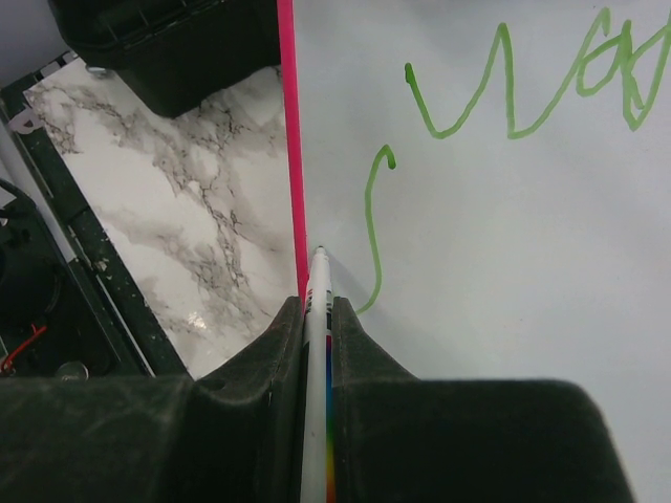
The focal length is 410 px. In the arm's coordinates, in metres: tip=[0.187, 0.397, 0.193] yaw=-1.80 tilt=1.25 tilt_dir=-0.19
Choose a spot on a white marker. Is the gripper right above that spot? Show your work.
White marker: at (312, 477)
Where the gripper would land: (321, 308)
Error right in the picture ≈ 0.006 m (as if seen from straight overhead; perspective puts the point's pixel left of the landing spot)
Error up in the picture ≈ -0.048 m
Picture right, in the arm's axes = (cos(yaw), sin(yaw)) = (cos(-1.80), sin(-1.80)) = (-0.227, -0.974)
Picture up, in the arm's axes = (-sin(yaw), cos(yaw)) = (0.974, -0.227)
Move = error right * picture right + error up * picture up = 0.006 * (-0.227, -0.974) + (-0.048) * (0.974, -0.227) = (-0.048, 0.005) m
New position = tip + move = (0.187, 0.397) + (-0.048, 0.005) = (0.139, 0.402) m
Length of the move = sqrt((-0.048)^2 + 0.005^2) = 0.048 m
Lined up (within 0.02 m)? 0.048 >= 0.02, so no
